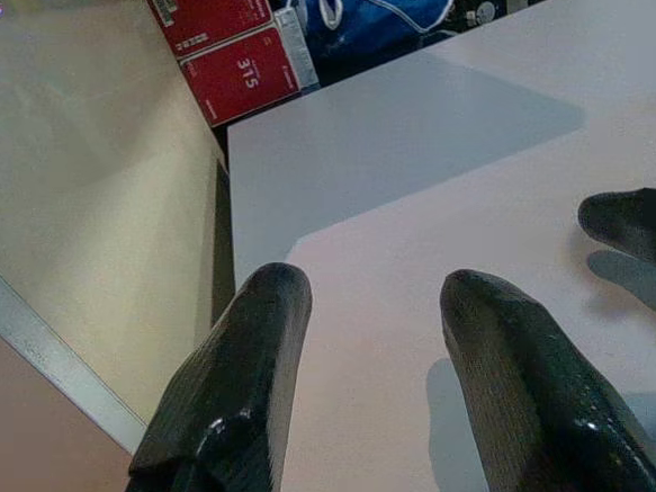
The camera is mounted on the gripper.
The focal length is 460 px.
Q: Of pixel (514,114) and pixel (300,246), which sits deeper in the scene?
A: pixel (514,114)
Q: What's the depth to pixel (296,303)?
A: 86 mm
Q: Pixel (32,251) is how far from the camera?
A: 196 mm
